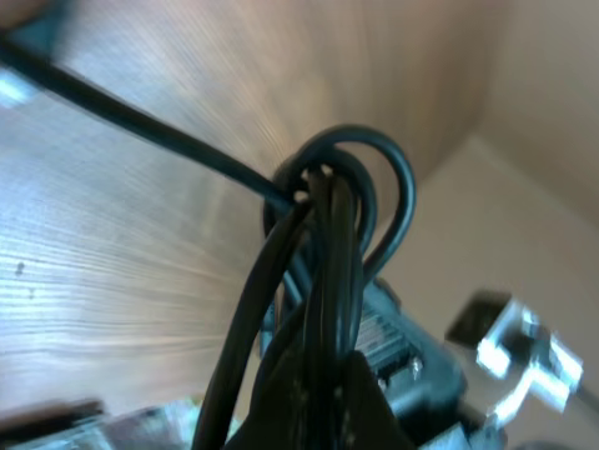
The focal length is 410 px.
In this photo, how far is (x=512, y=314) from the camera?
0.228m

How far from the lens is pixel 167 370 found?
0.597 m

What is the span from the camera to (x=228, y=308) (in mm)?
585

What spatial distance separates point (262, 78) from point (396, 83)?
203 millimetres

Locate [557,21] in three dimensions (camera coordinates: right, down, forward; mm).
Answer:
(322, -254, 481)

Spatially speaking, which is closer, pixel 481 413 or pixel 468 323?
pixel 481 413

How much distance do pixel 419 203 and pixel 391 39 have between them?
20.21 inches

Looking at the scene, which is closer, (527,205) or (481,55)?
(481,55)

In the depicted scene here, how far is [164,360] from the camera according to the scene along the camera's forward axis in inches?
22.01

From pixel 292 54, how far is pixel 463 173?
24.99 inches

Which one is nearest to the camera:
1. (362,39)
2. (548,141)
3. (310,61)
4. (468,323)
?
(468,323)

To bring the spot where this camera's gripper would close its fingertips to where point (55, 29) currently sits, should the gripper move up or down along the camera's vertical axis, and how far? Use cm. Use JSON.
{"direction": "up", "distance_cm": 12.3}

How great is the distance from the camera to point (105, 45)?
0.687ft

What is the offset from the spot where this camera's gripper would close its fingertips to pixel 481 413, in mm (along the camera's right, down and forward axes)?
(80, 54, 88)

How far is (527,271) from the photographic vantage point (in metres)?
0.751

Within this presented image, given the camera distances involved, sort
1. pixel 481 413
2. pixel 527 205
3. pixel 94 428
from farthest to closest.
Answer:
pixel 527 205
pixel 94 428
pixel 481 413

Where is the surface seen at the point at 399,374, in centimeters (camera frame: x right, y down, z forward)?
(4.9, 7.3, 19.4)

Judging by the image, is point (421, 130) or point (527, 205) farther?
point (527, 205)

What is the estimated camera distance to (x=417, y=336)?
0.198 m

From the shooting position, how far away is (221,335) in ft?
2.112

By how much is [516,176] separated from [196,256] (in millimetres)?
675

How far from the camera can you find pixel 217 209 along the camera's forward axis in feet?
1.264

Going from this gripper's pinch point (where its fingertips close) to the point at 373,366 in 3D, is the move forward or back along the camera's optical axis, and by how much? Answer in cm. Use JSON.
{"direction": "forward", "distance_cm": 10.0}

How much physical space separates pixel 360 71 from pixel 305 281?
313 millimetres

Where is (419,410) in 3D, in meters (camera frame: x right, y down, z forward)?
(0.057, 0.088, 0.188)

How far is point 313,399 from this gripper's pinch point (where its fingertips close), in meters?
0.017
